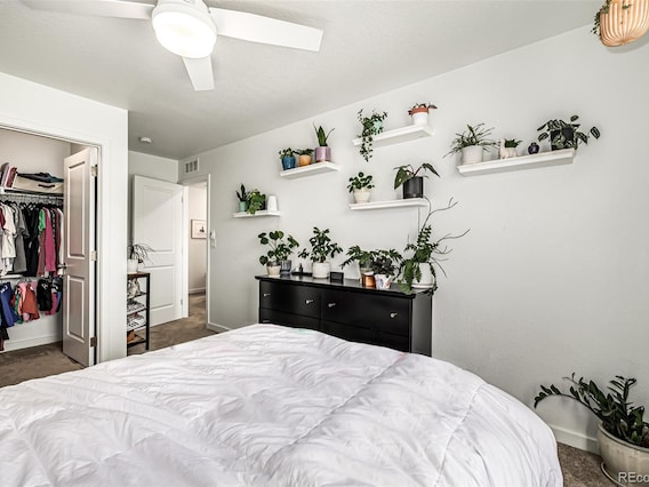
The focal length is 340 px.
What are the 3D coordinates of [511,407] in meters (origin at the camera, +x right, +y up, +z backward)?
(0.61, -0.54, -1.10)

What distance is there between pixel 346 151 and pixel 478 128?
45.3 inches

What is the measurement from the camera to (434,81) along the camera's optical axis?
2580 mm

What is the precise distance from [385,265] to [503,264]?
0.81 meters

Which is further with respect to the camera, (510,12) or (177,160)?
(177,160)

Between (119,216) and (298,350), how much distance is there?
2.64m

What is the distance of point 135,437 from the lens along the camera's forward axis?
35.9 inches

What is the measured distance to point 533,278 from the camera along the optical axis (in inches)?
84.4

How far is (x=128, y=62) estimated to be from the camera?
94.4 inches

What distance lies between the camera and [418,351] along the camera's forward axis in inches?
94.3

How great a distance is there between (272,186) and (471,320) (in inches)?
97.4

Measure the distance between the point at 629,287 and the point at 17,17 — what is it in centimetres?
378

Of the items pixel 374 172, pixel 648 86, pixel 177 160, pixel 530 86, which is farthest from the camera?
pixel 177 160

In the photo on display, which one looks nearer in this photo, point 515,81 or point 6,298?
point 515,81

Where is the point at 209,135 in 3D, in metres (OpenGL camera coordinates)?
(-1.35, 1.27, -3.97)

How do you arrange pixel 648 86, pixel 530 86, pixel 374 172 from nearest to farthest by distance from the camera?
pixel 648 86 < pixel 530 86 < pixel 374 172

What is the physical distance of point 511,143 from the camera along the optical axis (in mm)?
2149

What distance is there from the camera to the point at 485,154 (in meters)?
2.34

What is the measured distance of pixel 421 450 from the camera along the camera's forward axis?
0.82 meters

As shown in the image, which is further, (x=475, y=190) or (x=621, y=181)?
(x=475, y=190)

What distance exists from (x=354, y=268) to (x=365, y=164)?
0.93m

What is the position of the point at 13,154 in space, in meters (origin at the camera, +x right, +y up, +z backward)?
(-3.48, 0.99, -3.78)

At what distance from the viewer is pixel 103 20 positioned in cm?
194
